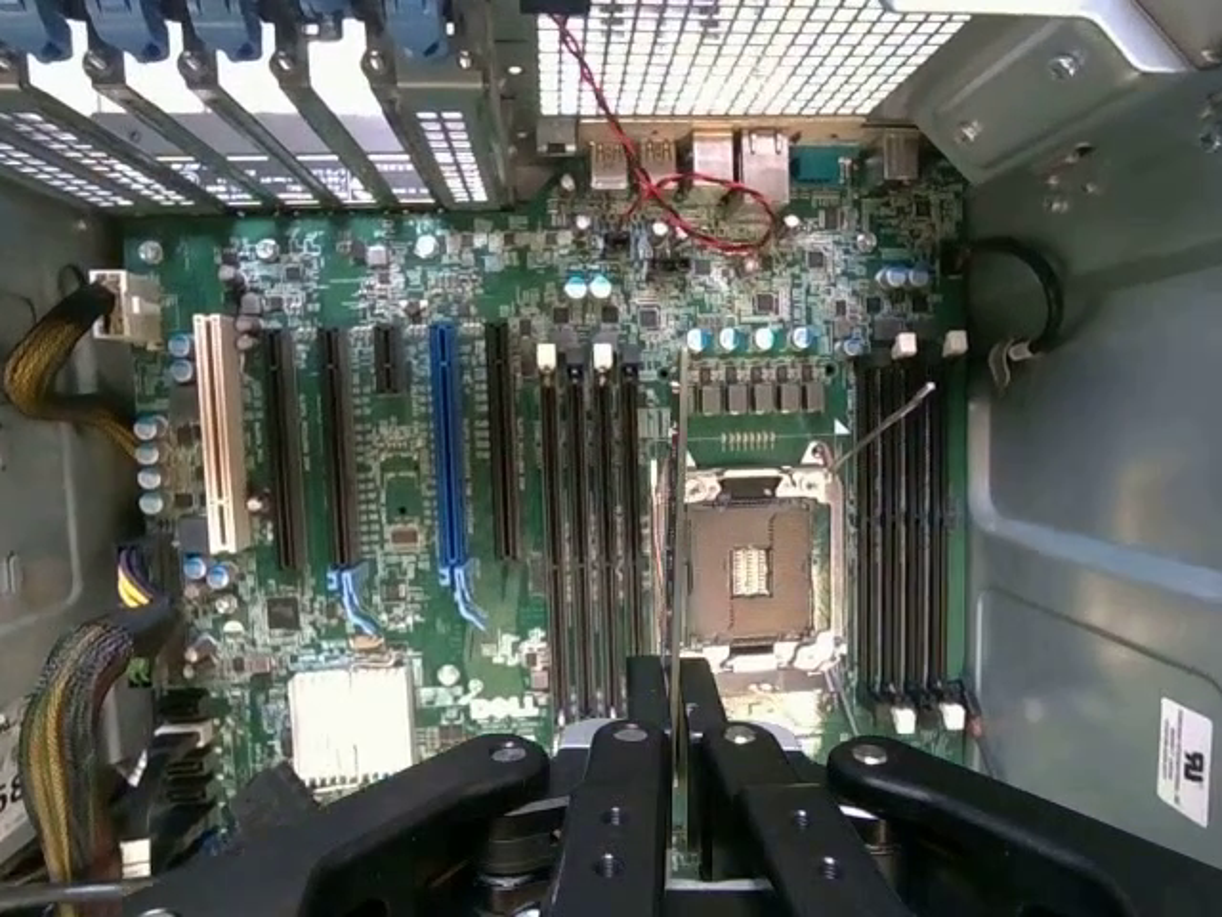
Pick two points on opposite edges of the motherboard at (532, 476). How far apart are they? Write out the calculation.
Real size ≈ 31.9 cm
Edge pixels: (142, 502), (963, 448)
Size in the image = √((963 − 142)² + (502 − 448)²) = 823 px
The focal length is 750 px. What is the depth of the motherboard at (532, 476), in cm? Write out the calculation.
Distance from the camera = focal length × real size ÷ size in the image = 750 × 31.9 ÷ 823 = 29.1 cm
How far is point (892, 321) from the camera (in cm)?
29.6
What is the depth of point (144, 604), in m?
0.231
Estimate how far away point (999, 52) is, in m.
0.195
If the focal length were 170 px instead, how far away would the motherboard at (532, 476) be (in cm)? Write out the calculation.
Distance from the camera = focal length × real size ÷ size in the image = 170 × 31.9 ÷ 823 = 6.6 cm
